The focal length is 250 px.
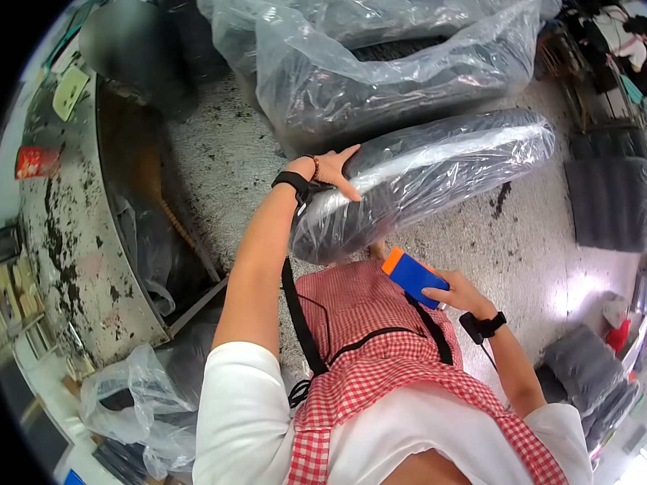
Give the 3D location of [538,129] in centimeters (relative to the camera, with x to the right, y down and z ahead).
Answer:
(53.2, -30.3, 40.3)

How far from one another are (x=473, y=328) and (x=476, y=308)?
6.0 cm

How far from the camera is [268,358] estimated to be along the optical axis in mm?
200

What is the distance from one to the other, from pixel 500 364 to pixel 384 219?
14.48 inches

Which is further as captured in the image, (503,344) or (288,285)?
(288,285)

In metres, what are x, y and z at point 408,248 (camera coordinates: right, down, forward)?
(0.475, 0.034, 1.337)

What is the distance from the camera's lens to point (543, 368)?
1.518 metres

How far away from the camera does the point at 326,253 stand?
0.499m

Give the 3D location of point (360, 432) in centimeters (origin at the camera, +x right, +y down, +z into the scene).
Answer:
(2.6, 16.6, 16.9)

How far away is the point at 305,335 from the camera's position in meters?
0.507

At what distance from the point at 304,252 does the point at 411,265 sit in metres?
0.207

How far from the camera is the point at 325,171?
41.9 cm

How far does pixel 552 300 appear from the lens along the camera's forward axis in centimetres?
147.5

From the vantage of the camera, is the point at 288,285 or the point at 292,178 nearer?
the point at 292,178

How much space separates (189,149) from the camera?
1.241 meters

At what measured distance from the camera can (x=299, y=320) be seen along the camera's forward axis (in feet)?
1.779

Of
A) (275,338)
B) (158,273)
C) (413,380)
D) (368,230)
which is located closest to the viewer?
(413,380)

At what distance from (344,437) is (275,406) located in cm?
6.5

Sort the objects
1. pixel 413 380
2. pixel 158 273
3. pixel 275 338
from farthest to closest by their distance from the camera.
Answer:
pixel 158 273 → pixel 275 338 → pixel 413 380

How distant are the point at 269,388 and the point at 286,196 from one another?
10.09 inches

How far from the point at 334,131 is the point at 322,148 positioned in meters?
0.049

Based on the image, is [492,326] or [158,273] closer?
[492,326]

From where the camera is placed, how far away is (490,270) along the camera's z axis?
1.379 m
